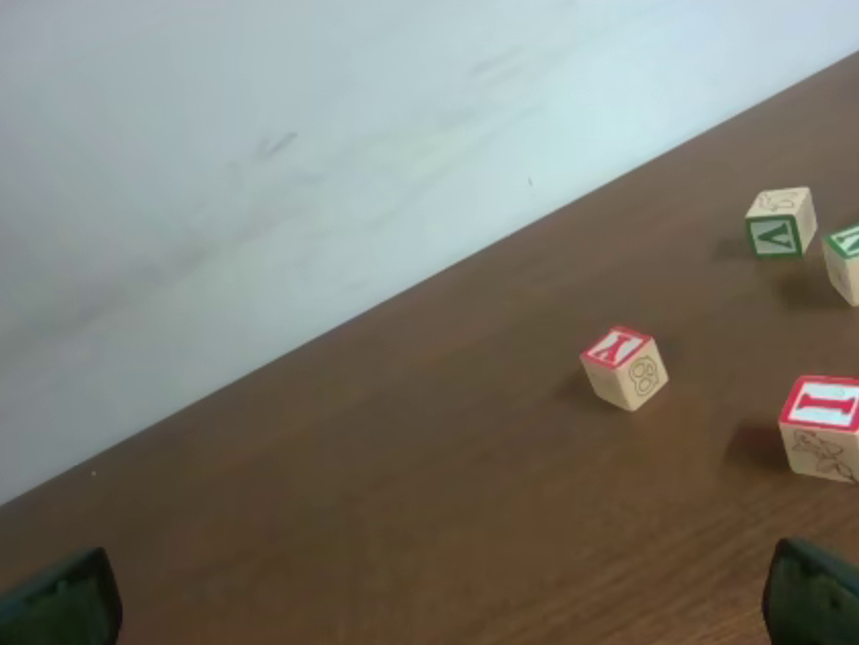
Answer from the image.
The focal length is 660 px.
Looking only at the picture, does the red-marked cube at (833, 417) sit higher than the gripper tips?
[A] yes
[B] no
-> [A]
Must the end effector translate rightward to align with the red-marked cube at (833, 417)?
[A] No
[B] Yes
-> [B]
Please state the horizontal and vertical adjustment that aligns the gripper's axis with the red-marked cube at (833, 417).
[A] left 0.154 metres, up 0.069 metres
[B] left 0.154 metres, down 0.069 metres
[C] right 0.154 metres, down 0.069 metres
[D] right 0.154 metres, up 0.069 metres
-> [C]
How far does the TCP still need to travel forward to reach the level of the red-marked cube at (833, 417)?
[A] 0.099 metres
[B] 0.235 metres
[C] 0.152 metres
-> [C]
